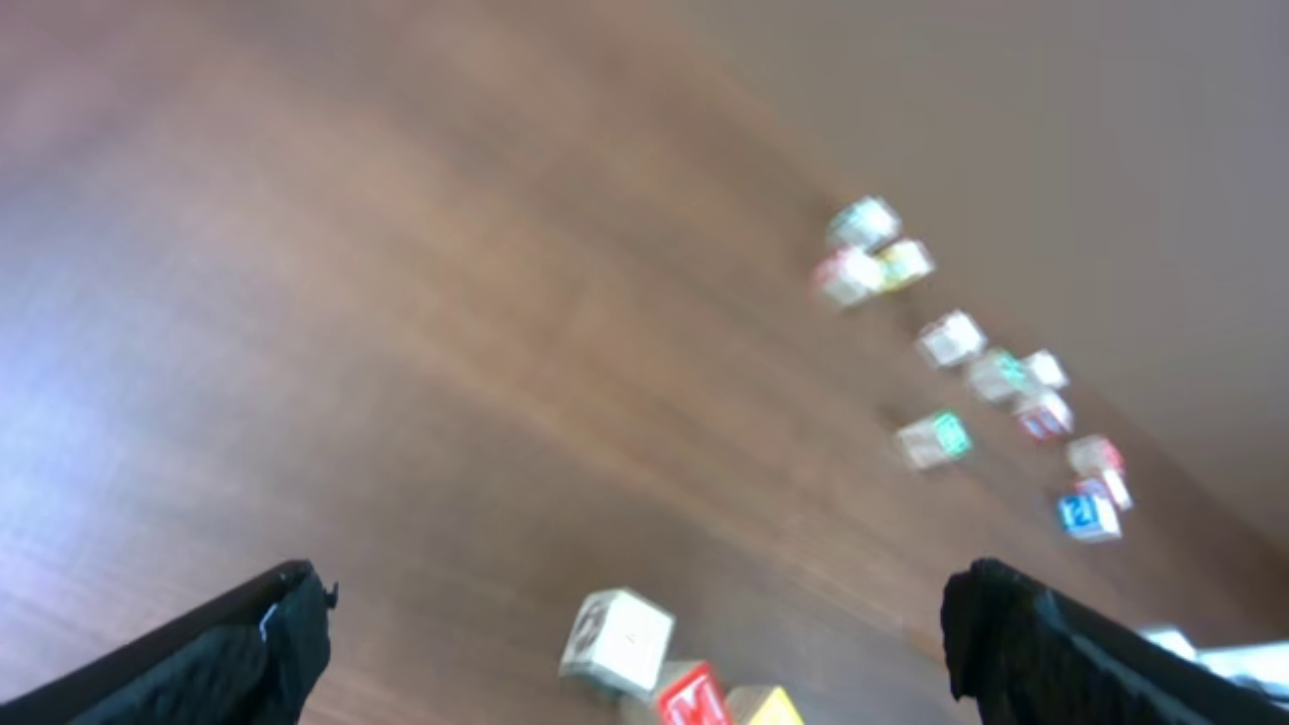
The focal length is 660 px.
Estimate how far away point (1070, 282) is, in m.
0.626
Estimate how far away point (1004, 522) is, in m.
0.507
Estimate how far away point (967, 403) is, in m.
0.550
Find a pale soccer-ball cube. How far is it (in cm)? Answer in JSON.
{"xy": [619, 637], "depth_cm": 25.7}
